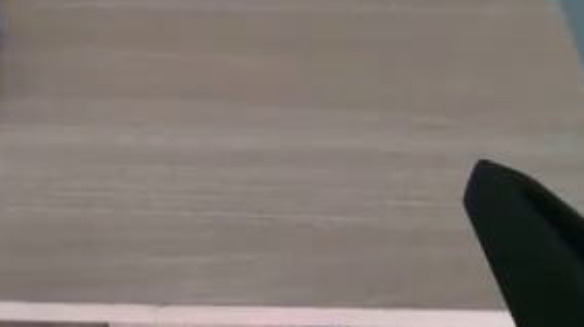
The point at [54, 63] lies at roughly 49.0 centimetres from the camera.
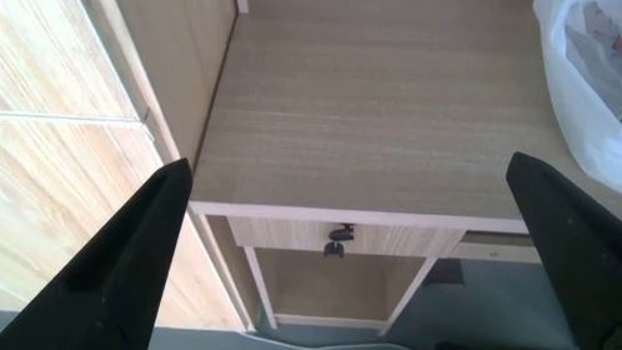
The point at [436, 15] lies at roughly 61.6 centimetres from the camera.
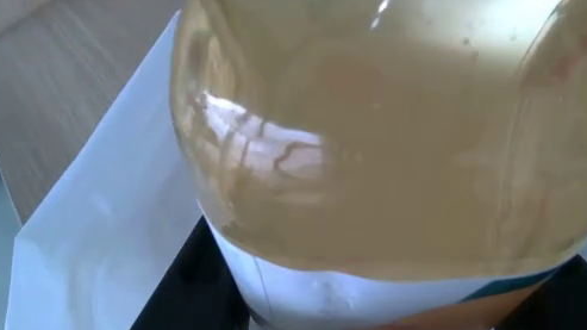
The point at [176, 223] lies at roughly 24.1 centimetres from the camera.
